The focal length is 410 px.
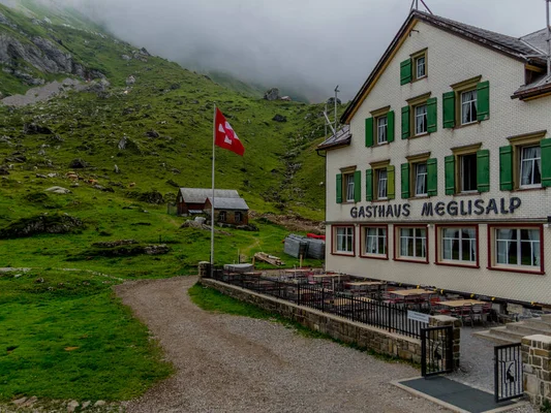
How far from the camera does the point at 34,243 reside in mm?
41680

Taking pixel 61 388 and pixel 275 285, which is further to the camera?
pixel 275 285

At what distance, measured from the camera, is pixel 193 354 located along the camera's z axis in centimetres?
1413

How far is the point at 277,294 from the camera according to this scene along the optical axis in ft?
69.3

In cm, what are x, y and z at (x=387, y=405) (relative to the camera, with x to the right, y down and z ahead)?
(269, 481, 989)

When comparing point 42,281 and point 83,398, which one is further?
point 42,281

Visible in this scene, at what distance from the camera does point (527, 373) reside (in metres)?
9.89

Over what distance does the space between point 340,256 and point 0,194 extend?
53552mm

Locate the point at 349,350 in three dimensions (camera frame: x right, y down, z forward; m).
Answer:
(2.62, 5.08, 14.39)

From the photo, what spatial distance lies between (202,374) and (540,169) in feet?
54.1

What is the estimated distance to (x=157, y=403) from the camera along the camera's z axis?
33.4 ft

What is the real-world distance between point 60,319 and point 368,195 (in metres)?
19.3

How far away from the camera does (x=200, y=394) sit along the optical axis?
10744mm

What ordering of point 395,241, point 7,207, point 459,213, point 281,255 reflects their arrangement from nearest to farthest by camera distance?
point 459,213 → point 395,241 → point 281,255 → point 7,207

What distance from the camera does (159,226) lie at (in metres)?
53.6

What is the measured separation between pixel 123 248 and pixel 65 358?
89.0ft

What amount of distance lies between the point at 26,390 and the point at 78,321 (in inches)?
318

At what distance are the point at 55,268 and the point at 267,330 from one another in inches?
862

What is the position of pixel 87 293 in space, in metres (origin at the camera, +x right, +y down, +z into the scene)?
(-11.93, 5.54, 25.57)

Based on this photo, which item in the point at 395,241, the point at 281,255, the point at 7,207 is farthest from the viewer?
the point at 7,207

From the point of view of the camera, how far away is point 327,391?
1085cm

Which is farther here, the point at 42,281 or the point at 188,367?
the point at 42,281

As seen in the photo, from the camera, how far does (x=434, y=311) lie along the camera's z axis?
19.5 meters
